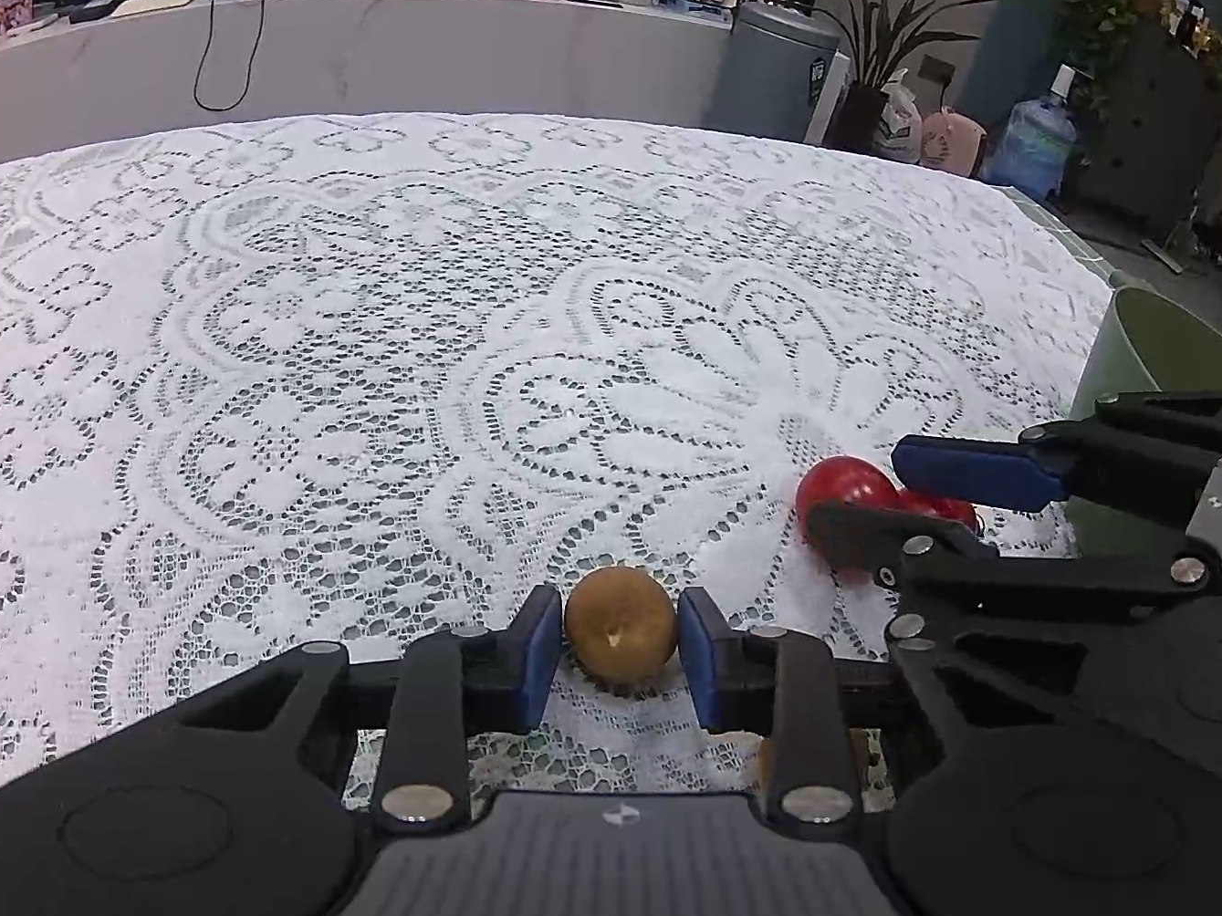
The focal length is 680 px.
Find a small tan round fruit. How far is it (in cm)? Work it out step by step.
Position in the image: (618, 609)
Edges: (594, 571), (648, 678)
Span in the image = √((648 − 594)² + (678 − 571)²) = 120 px
True span ≈ 2.9 cm
Distance from the camera = focal length × true span ÷ span in the image = 680 × 2.9 ÷ 120 = 16.4 cm
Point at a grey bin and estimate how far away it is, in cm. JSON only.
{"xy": [780, 54], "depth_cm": 135.0}
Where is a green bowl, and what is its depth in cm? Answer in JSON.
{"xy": [1151, 346], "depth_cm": 25.9}
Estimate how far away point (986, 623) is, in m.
0.11
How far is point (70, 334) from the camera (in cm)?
20.1
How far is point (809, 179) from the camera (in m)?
0.44
